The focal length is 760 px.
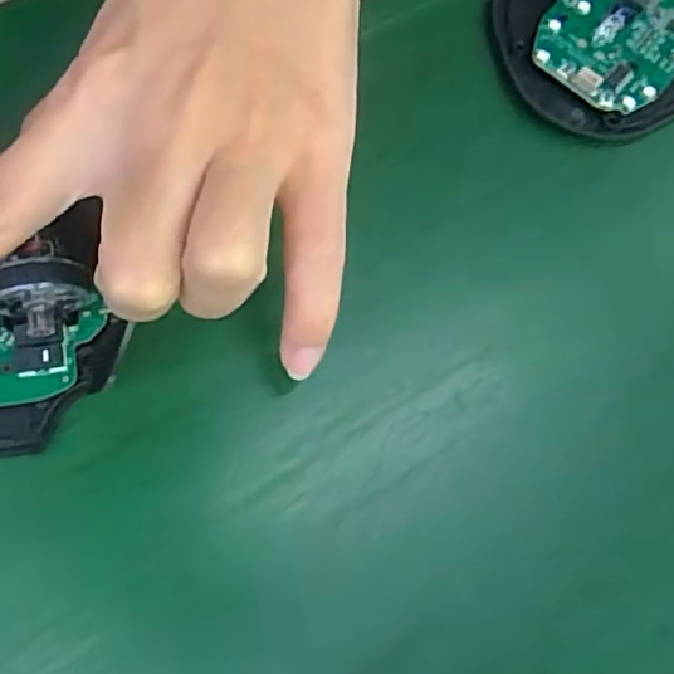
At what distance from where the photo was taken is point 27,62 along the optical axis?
0.25m

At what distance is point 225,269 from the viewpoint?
164 millimetres

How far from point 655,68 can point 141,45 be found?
17.9 centimetres

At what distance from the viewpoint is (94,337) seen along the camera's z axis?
0.20 m

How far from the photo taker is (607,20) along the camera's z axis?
26.6cm

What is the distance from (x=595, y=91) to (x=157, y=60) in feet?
0.50

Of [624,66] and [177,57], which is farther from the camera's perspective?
[624,66]

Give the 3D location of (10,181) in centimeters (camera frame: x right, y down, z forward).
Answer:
(-8.0, -3.8, 17.5)

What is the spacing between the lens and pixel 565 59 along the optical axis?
25.8 centimetres

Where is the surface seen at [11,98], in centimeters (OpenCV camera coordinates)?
(-11.7, -8.6, 25.4)

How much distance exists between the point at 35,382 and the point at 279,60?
10.5 centimetres

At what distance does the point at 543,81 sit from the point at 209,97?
0.428ft

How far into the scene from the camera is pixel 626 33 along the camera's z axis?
267 millimetres

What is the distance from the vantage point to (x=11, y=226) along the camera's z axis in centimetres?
17.7

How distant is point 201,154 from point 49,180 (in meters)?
0.04

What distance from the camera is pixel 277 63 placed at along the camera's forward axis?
0.18 metres

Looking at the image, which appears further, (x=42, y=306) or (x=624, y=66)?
(x=624, y=66)

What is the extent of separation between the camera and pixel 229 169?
0.17m

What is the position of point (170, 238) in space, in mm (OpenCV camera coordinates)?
(-38, -23, 167)
